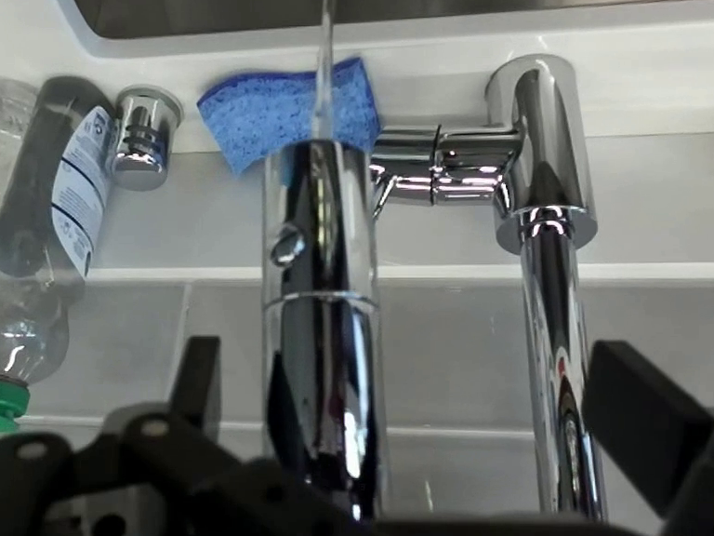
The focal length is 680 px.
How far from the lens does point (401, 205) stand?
0.453 meters

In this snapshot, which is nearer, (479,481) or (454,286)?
(479,481)

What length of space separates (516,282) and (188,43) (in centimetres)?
25.3

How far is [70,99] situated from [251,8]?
0.425 feet

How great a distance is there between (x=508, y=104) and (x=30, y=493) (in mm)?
379

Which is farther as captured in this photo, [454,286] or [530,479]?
[454,286]

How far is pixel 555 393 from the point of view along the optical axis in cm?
33.6

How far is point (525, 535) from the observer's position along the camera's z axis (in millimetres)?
95

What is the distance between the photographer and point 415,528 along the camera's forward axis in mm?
95

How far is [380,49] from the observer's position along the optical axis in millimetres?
415

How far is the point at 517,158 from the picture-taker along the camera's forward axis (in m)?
0.395

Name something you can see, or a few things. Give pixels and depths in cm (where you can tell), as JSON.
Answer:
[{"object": "blue sponge", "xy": [281, 116], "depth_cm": 43.5}, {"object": "spout", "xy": [323, 353]}, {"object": "green-capped bottle", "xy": [44, 232], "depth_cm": 37.2}]

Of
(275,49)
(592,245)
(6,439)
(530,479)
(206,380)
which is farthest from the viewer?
(592,245)

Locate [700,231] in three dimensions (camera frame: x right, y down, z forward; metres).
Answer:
(0.206, -0.022, 0.446)

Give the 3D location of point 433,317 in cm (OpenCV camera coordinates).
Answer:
(4.6, 3.1, 43.0)

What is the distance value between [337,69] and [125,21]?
0.479 ft

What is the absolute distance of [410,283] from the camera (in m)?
0.442

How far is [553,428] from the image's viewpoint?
32.8 cm
